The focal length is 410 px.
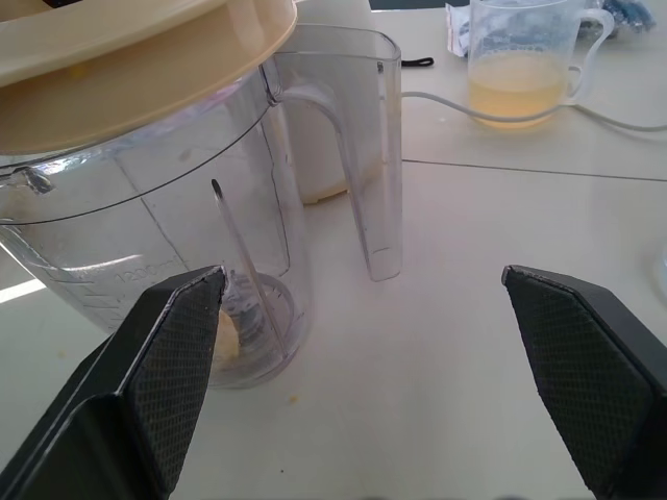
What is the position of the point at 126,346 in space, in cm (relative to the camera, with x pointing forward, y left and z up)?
(6.3, 3.0, -1.5)

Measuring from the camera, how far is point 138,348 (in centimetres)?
6.3

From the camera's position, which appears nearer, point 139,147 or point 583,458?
point 583,458

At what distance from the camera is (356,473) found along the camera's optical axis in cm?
20.0

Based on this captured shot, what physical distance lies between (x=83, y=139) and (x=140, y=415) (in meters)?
0.07

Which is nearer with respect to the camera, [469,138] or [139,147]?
[139,147]

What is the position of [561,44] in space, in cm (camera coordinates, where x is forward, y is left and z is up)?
(34.7, -20.0, 17.2)

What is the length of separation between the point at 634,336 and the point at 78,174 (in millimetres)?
121

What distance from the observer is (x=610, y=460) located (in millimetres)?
64

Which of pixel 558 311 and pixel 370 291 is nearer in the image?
pixel 558 311

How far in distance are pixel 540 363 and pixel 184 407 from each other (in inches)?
2.79

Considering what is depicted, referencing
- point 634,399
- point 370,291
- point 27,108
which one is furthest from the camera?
point 370,291

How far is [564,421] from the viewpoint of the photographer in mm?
76

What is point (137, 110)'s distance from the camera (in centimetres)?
9.6

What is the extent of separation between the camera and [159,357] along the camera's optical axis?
0.215ft

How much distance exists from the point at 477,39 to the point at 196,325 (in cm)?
38.7

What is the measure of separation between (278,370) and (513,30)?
1.082 feet

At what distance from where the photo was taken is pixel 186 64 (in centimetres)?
9.8

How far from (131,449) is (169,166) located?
7.5cm

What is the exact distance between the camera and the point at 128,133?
99mm

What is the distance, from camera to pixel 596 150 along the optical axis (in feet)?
1.11

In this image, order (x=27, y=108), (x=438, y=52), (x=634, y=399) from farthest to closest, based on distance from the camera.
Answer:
1. (x=438, y=52)
2. (x=27, y=108)
3. (x=634, y=399)

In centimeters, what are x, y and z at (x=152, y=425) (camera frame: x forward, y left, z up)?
(6.2, 2.6, -2.7)
